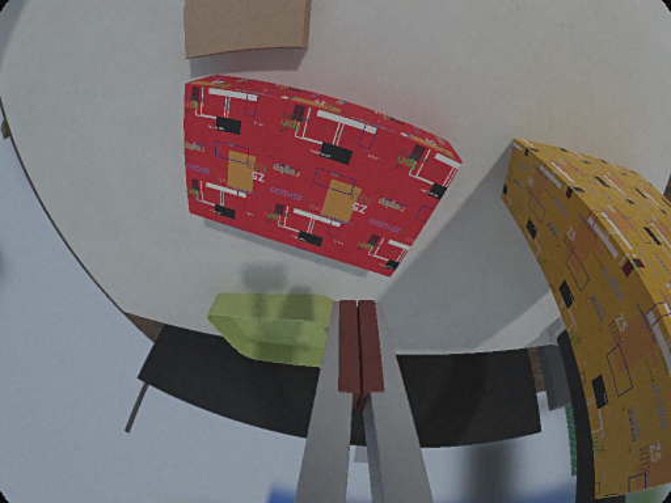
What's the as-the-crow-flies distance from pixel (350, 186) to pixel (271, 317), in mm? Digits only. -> 207
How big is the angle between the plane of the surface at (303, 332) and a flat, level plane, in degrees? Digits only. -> 0
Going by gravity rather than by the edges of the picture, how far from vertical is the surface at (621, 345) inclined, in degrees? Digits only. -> 0
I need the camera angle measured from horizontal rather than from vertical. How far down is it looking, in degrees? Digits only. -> 46
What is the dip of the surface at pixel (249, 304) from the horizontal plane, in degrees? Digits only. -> 90
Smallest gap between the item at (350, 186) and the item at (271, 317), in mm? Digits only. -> 109
